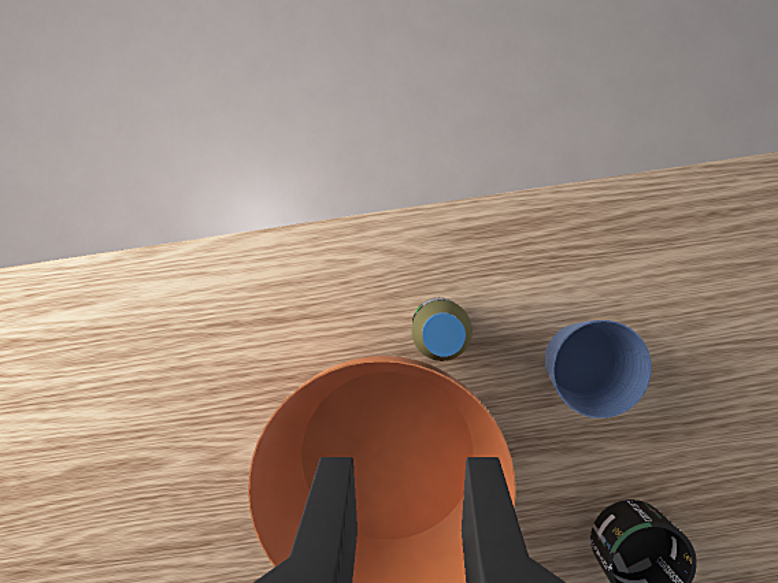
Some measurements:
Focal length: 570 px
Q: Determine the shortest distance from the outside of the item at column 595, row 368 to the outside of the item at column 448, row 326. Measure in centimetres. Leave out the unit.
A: 6.7
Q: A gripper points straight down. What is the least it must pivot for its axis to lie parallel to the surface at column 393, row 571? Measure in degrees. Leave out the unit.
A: 19
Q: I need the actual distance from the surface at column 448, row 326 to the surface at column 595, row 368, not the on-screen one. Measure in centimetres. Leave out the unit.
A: 17.1
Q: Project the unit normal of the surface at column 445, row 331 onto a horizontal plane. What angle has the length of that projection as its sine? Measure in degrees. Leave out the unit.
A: 0
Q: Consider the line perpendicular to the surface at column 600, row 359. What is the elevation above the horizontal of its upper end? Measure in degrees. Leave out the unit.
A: 90
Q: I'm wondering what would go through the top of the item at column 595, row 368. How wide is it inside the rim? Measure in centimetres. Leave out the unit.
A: 7.4
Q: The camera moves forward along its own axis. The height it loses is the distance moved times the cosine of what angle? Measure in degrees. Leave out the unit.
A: 3
